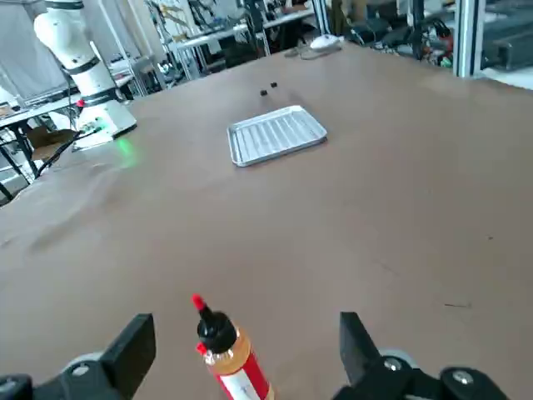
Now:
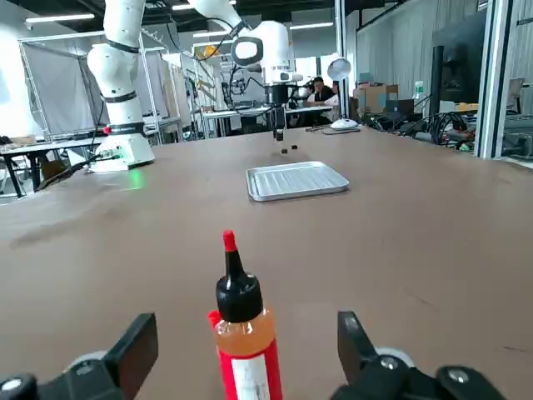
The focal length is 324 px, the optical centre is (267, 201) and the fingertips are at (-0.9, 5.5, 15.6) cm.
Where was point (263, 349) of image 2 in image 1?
[242, 365]
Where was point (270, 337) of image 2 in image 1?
[246, 355]
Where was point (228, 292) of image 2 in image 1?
[207, 337]
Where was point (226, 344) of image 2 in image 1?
[213, 369]
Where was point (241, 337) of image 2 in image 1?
[223, 363]
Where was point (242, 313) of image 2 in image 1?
[221, 347]
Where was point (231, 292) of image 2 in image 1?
[209, 337]
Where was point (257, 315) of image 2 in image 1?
[233, 344]
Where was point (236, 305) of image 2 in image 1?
[214, 344]
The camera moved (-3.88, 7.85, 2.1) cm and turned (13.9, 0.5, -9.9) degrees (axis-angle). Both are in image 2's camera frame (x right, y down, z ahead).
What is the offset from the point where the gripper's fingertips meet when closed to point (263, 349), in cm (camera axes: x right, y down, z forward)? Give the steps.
In image 1: (242, 365)
Lens distortion: small
Corrected for the turn = (242, 365) rotated by (-13.9, -0.5, 9.9) degrees = (194, 471)
Parallax in y = 471 − 349 = 122 px
Pixels from centre = 471 − 201 = 270 px
Depth = (focal length × move down − pixels from centre × move ahead) ÷ parallax = (324 × 7.85 − 270 × 2.1) ÷ 122 = (2543.4 − 567) ÷ 122 = 1976.4 ÷ 122 = 16.2 cm
Right of the camera = (x − centre x) × depth ÷ focal length = (263 − 267) × 16.2 ÷ 324 = -0.2 cm
Down from the camera = (y − centre y) × depth ÷ focal length = (349 − 201) × 16.2 ÷ 324 = 7.4 cm
From the fingertips = (right, down, depth) − fingertips = (-0.2, 7.4, 16.2) − (-0.9, 5.5, 15.6) = (0.7, 1.9, 0.6) cm
Between the fingers? no
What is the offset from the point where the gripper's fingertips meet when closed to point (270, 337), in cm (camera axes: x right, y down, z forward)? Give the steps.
In image 1: (246, 355)
Lens distortion: small
Corrected for the turn = (246, 355) rotated by (-13.9, -0.5, 9.9) degrees = (201, 458)
Parallax in y = 458 − 337 = 121 px
Pixels from centre = 458 − 201 = 257 px
Depth = (focal length × move down − pixels from centre × move ahead) ÷ parallax = (324 × 7.85 − 257 × 2.1) ÷ 121 = (2543.4 − 539.7) ÷ 121 = 2003.7 ÷ 121 = 16.6 cm
Right of the camera = (x − centre x) × depth ÷ focal length = (270 − 267) × 16.6 ÷ 324 = 0.2 cm
Down from the camera = (y − centre y) × depth ÷ focal length = (337 − 201) × 16.6 ÷ 324 = 7.0 cm
From the fingertips = (right, down, depth) − fingertips = (0.2, 7.0, 16.6) − (-0.9, 5.5, 15.6) = (1.1, 1.5, 1.0) cm
Between the fingers? maybe
